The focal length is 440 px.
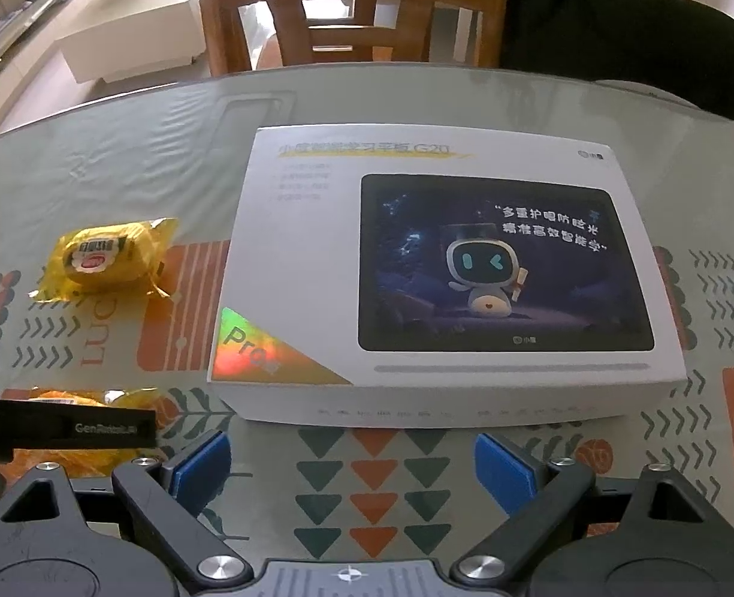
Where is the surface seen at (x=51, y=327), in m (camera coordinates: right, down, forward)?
(-0.250, 0.019, 0.288)

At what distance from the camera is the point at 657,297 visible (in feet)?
0.713

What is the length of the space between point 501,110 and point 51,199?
0.454m

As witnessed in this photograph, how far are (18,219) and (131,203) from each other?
0.147 meters

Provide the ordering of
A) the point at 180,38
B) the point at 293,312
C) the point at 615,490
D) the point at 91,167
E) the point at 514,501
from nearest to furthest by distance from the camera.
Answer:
the point at 615,490
the point at 514,501
the point at 293,312
the point at 91,167
the point at 180,38

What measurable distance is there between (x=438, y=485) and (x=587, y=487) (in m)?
0.177

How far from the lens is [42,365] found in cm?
27.3

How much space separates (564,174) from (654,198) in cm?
17.1

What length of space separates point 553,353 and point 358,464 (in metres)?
0.126

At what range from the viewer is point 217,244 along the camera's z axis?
32.1cm

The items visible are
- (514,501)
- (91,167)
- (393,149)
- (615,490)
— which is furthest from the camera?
(91,167)

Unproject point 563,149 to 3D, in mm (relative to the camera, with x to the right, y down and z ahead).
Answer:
(134, -103, 271)

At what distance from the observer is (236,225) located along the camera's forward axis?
0.239 metres

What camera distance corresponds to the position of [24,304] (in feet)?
0.980

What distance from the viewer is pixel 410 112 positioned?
0.393m

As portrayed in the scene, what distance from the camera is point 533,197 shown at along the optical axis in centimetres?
24.9

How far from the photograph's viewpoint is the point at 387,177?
0.836 ft

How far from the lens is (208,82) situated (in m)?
0.429

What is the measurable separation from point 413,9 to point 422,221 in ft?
1.442

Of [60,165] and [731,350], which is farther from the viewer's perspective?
[60,165]

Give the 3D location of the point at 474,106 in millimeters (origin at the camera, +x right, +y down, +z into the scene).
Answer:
(106, -189, 400)

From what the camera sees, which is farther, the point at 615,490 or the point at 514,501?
the point at 514,501

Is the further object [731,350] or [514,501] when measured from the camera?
[731,350]
